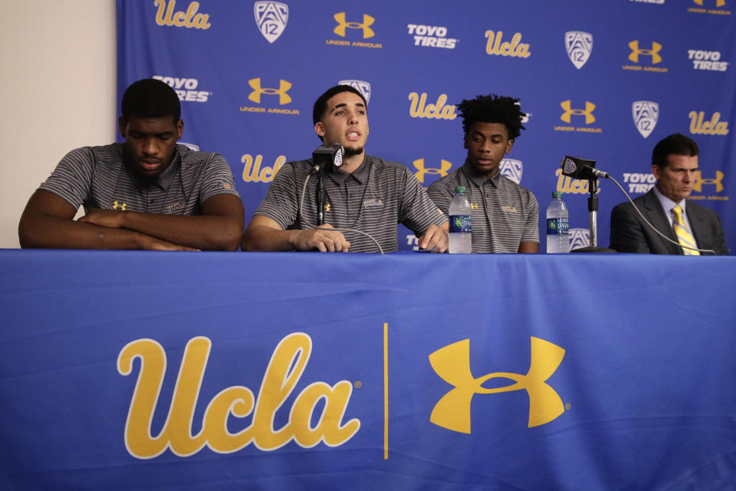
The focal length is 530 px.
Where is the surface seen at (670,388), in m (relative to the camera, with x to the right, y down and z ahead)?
(0.76, 0.36, 1.34)

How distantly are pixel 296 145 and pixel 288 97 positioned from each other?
267mm

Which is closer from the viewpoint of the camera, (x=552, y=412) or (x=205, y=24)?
(x=552, y=412)

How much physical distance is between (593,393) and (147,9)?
2765mm

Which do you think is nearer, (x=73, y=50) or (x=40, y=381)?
(x=40, y=381)

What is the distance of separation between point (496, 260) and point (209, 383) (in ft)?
2.28

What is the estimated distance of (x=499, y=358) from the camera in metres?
1.24

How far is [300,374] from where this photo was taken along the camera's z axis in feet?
3.76

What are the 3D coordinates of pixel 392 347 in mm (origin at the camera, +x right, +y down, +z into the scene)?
(56, 229, 1191)

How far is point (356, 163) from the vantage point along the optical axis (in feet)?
6.97

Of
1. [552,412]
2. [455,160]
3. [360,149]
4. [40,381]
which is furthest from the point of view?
[455,160]

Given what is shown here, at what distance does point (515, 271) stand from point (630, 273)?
0.32m

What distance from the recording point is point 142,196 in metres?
1.85

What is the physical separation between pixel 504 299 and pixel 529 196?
4.99ft

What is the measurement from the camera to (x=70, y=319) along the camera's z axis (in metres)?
1.06

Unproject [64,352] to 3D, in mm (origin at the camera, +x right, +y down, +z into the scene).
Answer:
(-599, 211, 1052)

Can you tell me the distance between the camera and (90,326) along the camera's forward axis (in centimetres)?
107

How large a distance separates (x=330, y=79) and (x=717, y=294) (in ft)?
7.44

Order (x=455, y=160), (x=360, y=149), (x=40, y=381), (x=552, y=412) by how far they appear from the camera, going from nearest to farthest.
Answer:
(x=40, y=381)
(x=552, y=412)
(x=360, y=149)
(x=455, y=160)

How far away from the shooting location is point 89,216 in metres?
1.42

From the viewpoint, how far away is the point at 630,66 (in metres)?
3.42

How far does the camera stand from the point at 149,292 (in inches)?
43.2

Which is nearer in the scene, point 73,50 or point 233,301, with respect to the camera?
point 233,301
